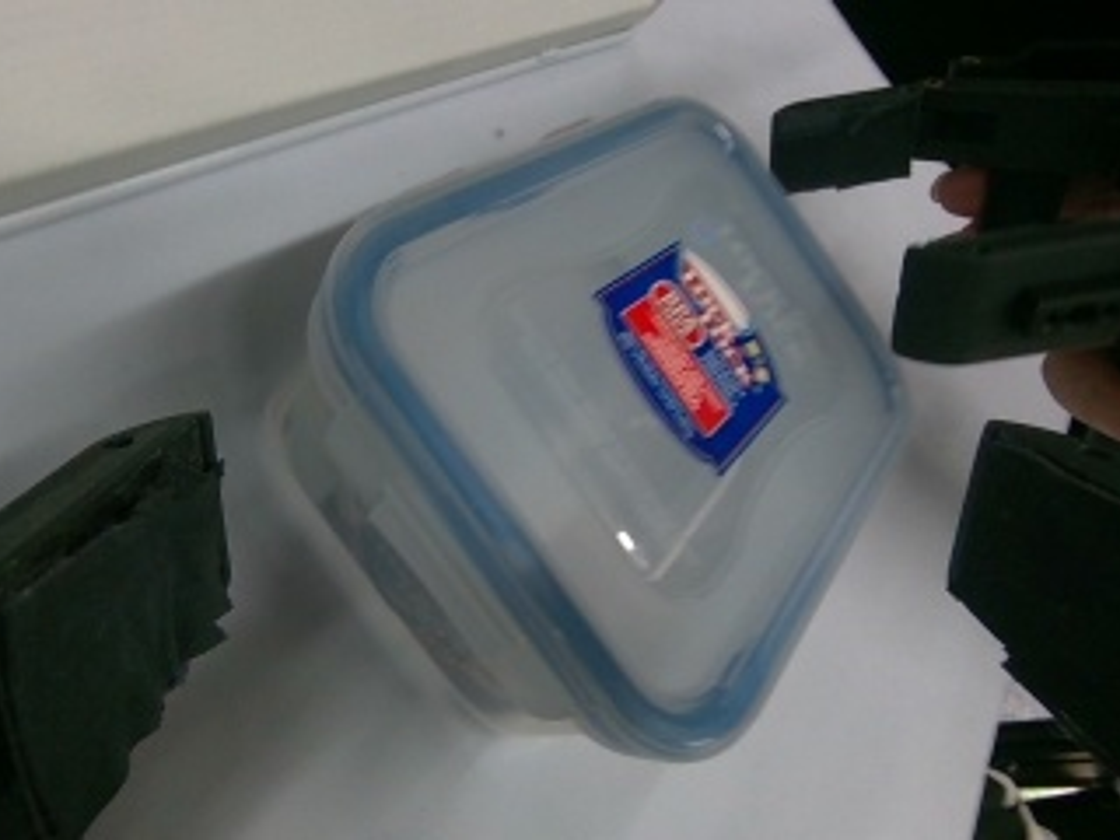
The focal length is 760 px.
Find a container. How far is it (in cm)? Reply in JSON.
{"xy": [600, 421], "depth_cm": 11.6}
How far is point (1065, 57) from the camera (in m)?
0.194
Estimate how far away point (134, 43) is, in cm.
13.8
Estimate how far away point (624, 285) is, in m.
0.130
